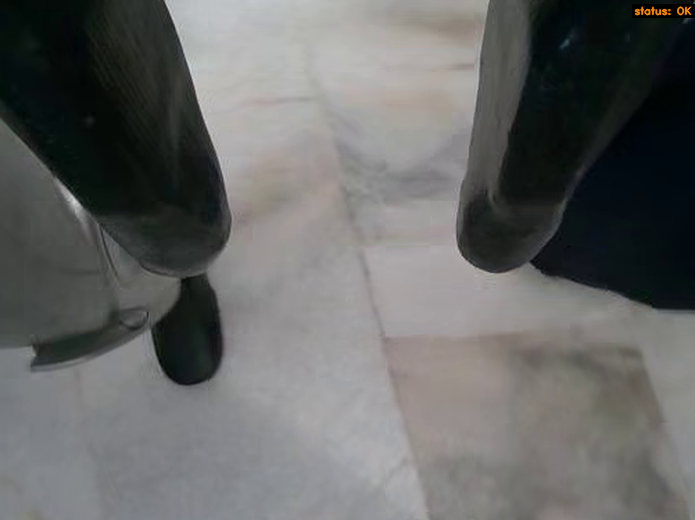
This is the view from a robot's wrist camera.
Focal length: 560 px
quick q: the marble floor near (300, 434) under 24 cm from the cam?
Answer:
No
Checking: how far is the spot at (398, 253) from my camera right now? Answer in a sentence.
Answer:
The range from the camera to the spot at (398, 253) is 63 cm.
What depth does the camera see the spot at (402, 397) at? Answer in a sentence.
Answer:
The distance from the camera to the spot at (402, 397) is 60 cm.
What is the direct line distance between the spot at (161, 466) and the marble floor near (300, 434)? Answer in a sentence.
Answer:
Between the spot at (161, 466) and the marble floor near (300, 434), the distance is 14 cm.
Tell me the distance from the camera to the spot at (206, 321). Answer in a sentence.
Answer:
From the lens, the spot at (206, 321) is about 58 cm away.
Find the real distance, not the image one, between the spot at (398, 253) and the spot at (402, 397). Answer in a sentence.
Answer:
The distance from the spot at (398, 253) to the spot at (402, 397) is 16 cm.
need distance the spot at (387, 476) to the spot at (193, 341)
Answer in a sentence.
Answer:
The Euclidean distance from the spot at (387, 476) to the spot at (193, 341) measures 24 cm.
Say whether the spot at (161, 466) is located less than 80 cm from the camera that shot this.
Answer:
Yes
